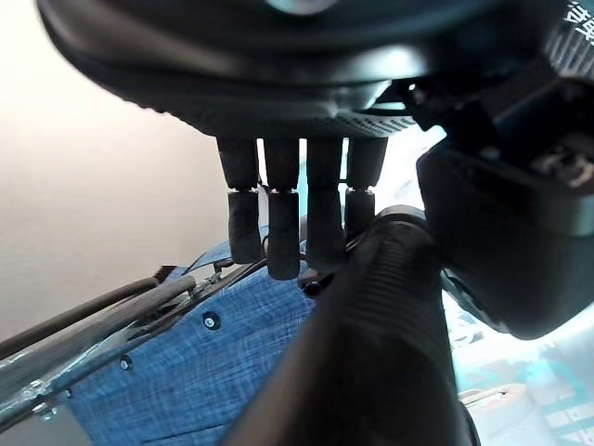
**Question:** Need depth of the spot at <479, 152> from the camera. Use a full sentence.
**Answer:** The estimated depth of the spot at <479, 152> from the camera is 5.6 cm.

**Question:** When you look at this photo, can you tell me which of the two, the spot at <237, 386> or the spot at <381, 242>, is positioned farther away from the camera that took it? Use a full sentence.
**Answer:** Of the spot at <237, 386> and the spot at <381, 242>, the more remote from the camera is the spot at <237, 386>.

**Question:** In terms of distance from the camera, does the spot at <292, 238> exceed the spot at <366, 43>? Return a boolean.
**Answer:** True

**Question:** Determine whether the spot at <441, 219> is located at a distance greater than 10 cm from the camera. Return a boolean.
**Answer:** False

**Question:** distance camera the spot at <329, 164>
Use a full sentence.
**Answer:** The z-distance from the camera to the spot at <329, 164> is 11.7 cm.

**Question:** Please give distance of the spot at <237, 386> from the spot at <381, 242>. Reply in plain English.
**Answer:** Straight-line distance, the spot at <237, 386> to the spot at <381, 242>: 19.6 cm.

